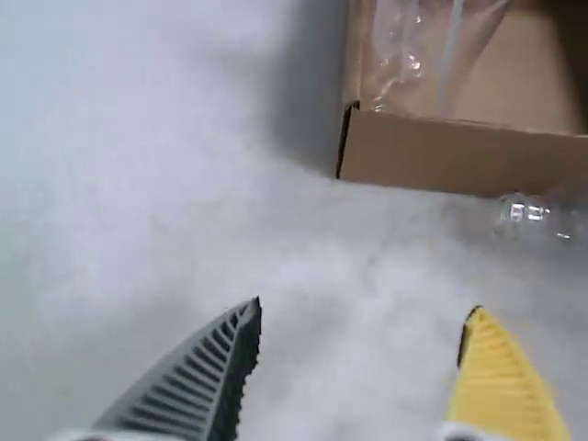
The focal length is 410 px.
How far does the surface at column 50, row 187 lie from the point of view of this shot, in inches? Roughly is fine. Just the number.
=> 8
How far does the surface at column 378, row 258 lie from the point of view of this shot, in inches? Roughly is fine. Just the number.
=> 7
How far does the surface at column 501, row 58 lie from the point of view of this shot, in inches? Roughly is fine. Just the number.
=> 9
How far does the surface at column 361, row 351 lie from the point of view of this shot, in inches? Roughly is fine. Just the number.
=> 7
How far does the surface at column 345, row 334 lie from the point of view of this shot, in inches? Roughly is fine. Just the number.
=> 7
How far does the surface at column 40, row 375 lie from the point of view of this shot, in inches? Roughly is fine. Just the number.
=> 7
